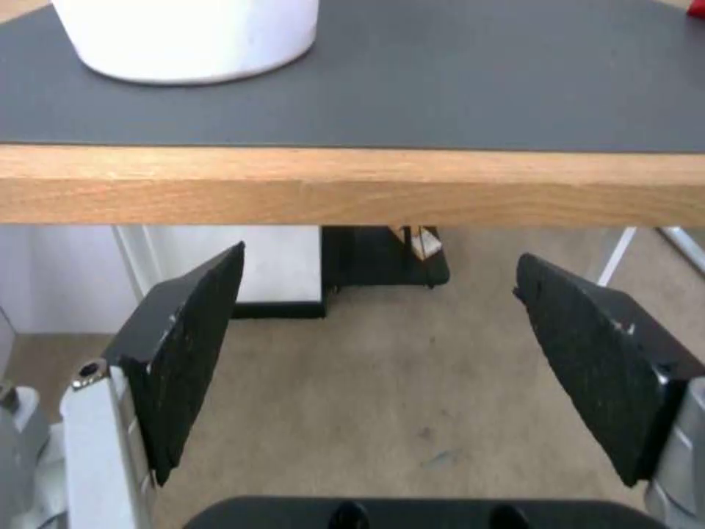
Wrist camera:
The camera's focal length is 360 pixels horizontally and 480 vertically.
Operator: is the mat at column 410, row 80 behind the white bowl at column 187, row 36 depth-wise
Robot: yes
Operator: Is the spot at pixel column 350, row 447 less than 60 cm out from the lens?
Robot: no
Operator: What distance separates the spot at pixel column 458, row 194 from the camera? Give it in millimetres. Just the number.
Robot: 186
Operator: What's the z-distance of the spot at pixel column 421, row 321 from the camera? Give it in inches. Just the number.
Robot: 46.8
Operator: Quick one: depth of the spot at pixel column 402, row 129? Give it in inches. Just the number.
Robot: 8.3
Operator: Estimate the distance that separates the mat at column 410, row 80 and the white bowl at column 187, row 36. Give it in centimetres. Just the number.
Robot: 14.9
